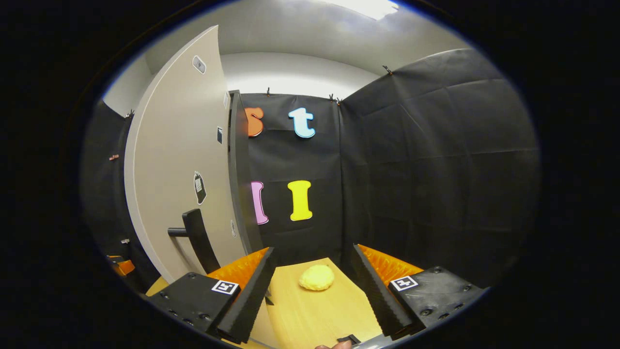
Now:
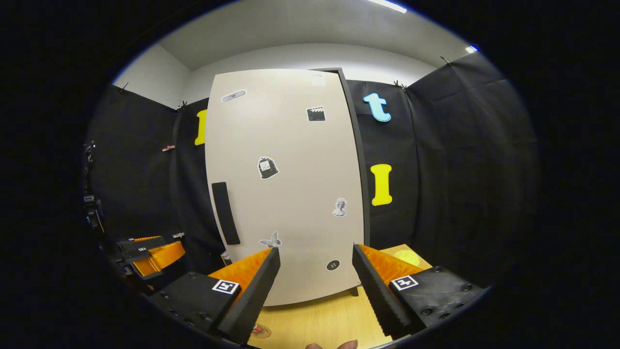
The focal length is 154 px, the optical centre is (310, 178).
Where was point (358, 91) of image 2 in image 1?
[285, 106]
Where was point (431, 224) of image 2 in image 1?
[357, 238]
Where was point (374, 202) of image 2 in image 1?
[292, 218]
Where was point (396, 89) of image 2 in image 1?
[329, 103]
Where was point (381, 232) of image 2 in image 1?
[301, 248]
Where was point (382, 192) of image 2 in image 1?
[301, 207]
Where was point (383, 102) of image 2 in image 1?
[310, 116]
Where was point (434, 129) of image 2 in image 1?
[359, 145]
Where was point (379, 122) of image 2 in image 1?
[301, 138]
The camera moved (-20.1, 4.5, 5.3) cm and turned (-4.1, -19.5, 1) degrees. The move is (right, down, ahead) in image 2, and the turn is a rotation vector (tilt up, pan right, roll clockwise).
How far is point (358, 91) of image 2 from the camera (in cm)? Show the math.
In image 1: (285, 106)
Lens distortion: too large to triangulate
Depth by eye ≈ 93.0 cm
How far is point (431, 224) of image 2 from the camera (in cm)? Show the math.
In image 1: (357, 238)
Lens distortion: too large to triangulate
Depth by eye ≈ 84.3 cm
